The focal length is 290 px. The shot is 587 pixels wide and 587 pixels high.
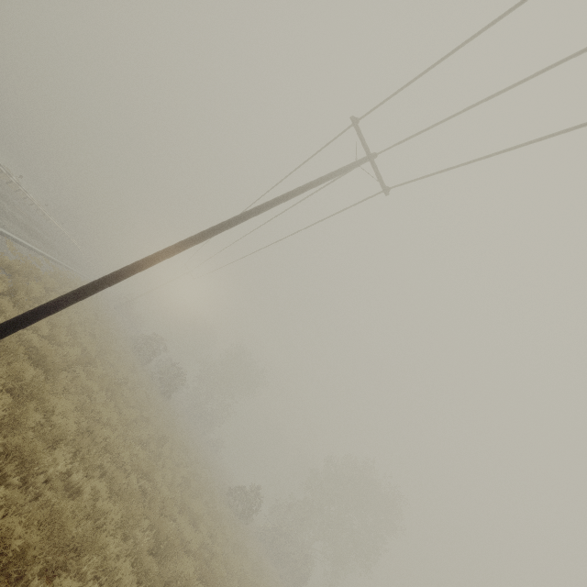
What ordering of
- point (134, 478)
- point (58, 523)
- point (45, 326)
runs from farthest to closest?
point (45, 326) → point (134, 478) → point (58, 523)

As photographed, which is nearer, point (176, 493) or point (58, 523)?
point (58, 523)

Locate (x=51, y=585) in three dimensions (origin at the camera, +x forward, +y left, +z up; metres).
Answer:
(4.38, 3.61, -4.36)

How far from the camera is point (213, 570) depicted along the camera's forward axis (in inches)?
401

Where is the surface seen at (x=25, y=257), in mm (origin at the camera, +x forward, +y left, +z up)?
(14305, 13075, 1766)

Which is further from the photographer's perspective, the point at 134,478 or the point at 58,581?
the point at 134,478

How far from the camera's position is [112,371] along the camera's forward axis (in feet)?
49.1

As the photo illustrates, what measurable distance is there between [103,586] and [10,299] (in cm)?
804

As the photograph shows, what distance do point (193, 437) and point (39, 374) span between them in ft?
88.3

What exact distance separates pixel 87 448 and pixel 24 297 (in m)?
5.16

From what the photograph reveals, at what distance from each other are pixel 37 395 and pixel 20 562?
3682 millimetres

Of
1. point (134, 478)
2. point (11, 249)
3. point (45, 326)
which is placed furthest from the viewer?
point (11, 249)

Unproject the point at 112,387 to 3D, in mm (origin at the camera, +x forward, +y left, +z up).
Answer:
(12797, 7898, -4099)

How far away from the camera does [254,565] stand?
17359 millimetres

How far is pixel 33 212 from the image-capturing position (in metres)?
27.5

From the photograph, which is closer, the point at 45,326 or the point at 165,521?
the point at 165,521

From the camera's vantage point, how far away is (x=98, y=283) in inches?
257

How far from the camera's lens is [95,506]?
6211mm

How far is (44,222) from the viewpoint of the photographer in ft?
101
